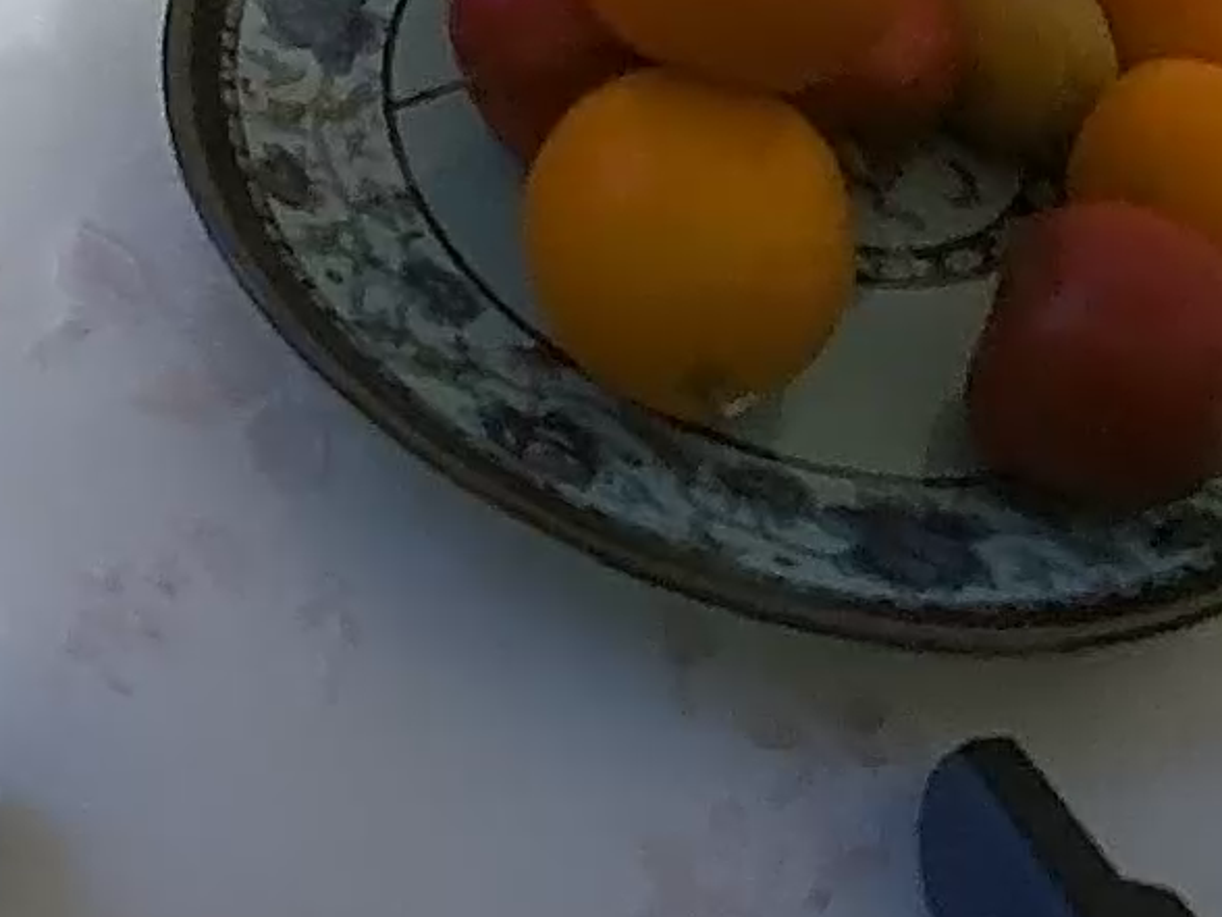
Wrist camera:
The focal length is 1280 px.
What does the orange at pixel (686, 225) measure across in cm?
3.4
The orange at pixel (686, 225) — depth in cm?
11.8
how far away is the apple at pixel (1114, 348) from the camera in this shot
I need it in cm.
11.0
